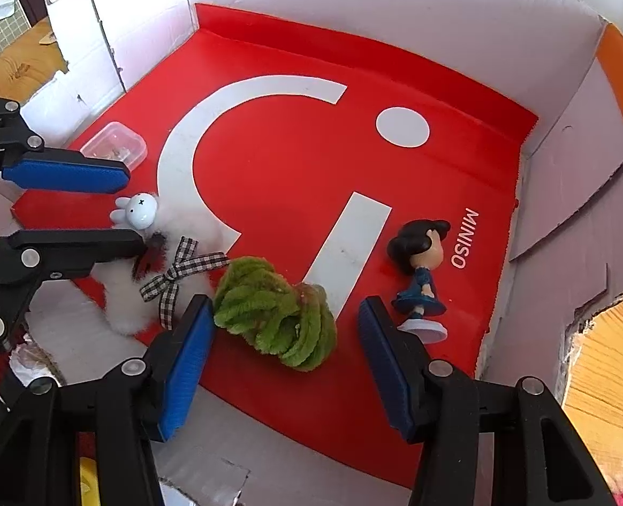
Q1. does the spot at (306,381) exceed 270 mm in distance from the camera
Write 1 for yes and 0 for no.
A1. 0

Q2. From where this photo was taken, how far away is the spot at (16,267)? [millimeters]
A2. ~75 mm

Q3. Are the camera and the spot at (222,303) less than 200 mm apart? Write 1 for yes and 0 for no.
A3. 1

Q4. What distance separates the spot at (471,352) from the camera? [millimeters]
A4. ~126 mm

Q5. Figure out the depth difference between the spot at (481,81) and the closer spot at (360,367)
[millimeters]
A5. ~34 mm

